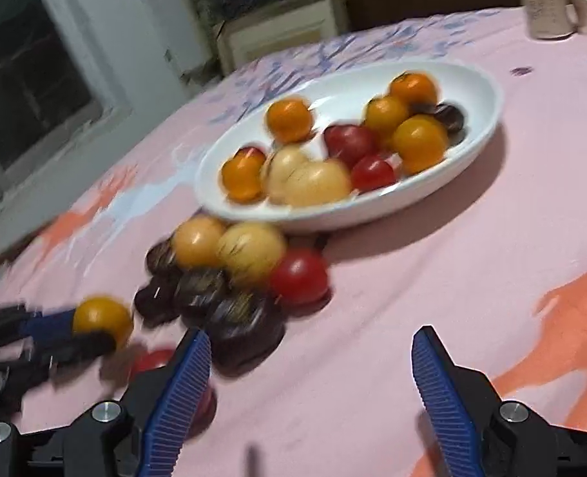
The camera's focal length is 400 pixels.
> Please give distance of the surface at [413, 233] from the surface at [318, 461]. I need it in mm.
approx 140mm
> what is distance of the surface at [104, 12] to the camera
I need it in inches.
50.4in.
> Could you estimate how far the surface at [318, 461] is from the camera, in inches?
The surface at [318, 461] sits about 5.5in away.
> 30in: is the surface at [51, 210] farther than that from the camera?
Yes
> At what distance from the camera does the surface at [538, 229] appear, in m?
It's 0.183m away.
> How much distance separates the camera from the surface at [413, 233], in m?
The surface at [413, 233] sits about 0.227m away.
